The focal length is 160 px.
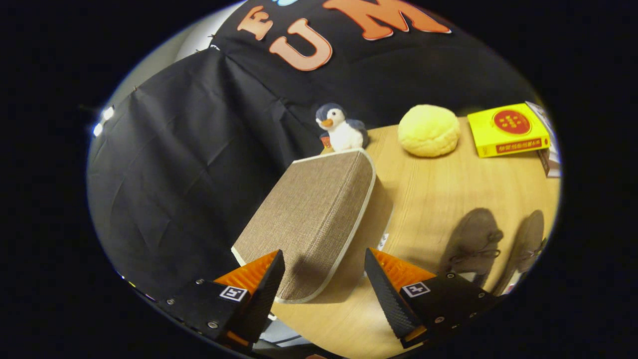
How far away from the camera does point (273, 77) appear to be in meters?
0.741

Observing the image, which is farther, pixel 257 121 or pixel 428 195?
pixel 257 121

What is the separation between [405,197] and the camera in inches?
13.76

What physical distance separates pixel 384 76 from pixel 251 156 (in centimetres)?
86.3

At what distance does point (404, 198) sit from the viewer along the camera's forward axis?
349mm

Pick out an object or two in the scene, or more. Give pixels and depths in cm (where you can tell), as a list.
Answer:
- wooden table [438,184]: 30.6 cm
- little toy penguin [340,129]: 55.1 cm
- storage box [309,219]: 19.9 cm
- round yellow cushion [428,130]: 32.7 cm
- yellow book [508,129]

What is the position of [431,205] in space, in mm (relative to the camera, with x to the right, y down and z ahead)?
(225, 46, 290)

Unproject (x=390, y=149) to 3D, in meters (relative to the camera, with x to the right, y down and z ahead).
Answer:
(0.216, -0.139, 0.497)

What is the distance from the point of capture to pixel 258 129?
0.925 m

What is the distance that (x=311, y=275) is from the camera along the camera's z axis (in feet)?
0.517

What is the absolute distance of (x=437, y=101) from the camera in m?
0.442

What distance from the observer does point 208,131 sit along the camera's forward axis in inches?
28.81

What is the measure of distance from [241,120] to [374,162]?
2.792 feet

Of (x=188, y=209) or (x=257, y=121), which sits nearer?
(x=188, y=209)

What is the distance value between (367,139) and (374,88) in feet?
0.922

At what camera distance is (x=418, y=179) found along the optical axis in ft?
1.166

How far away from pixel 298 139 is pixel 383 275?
3.468 ft

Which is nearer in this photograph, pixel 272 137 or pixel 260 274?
pixel 260 274
